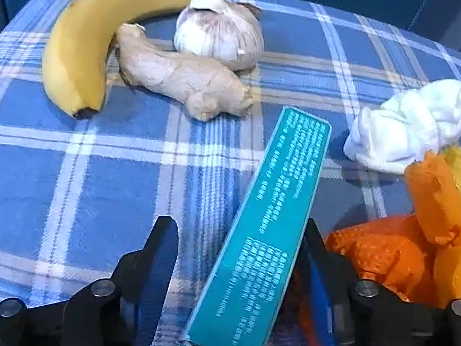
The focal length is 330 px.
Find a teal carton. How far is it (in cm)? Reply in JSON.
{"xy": [229, 325], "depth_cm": 7.1}
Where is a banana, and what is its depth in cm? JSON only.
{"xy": [76, 51], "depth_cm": 14.8}
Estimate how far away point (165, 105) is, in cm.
17.2
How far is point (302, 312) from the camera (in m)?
0.117
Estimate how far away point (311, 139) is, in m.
0.113
